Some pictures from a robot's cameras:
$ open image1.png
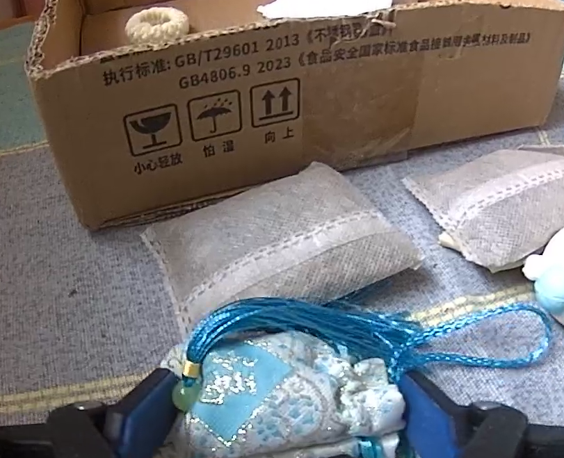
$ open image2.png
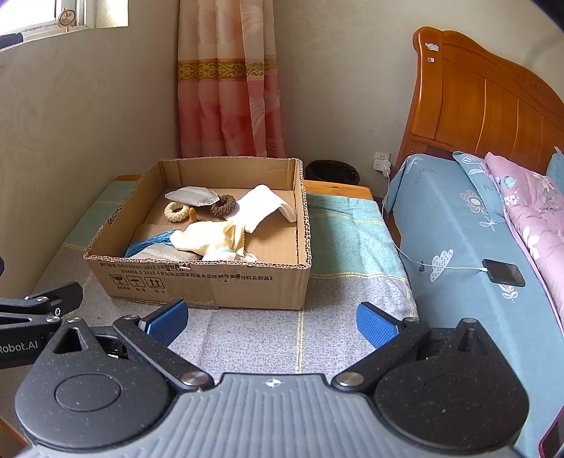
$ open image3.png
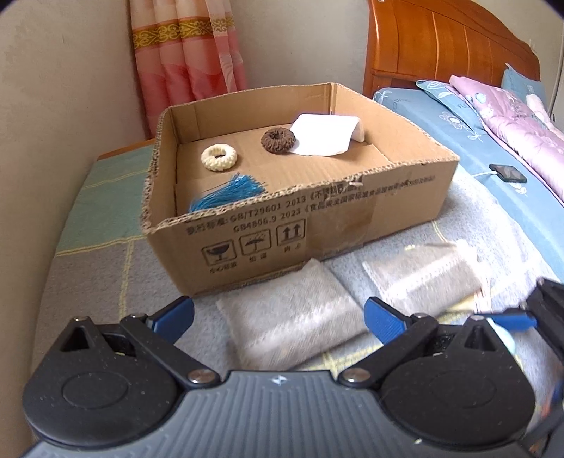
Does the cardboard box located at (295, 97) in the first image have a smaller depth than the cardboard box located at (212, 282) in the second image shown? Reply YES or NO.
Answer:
YES
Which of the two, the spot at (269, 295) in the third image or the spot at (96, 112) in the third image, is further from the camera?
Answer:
spot at (96, 112) in the third image
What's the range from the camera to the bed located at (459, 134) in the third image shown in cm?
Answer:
69.8
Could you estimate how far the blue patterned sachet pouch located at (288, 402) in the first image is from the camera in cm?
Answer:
13.5
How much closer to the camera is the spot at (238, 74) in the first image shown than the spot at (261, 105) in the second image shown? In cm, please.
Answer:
63.1
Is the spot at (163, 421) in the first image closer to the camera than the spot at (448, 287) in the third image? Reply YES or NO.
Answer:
YES
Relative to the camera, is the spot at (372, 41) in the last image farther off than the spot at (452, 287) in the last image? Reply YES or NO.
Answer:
YES
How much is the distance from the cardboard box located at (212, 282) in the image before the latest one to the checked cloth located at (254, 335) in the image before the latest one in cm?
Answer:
7.6
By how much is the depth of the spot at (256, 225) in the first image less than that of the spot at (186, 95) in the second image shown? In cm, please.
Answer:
54.7
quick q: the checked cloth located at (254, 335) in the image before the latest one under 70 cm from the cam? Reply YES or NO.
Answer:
YES
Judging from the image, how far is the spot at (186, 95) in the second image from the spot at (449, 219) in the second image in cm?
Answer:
93.3
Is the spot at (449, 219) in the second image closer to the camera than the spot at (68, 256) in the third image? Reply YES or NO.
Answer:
NO
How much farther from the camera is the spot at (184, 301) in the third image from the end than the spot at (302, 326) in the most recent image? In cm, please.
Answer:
2.6
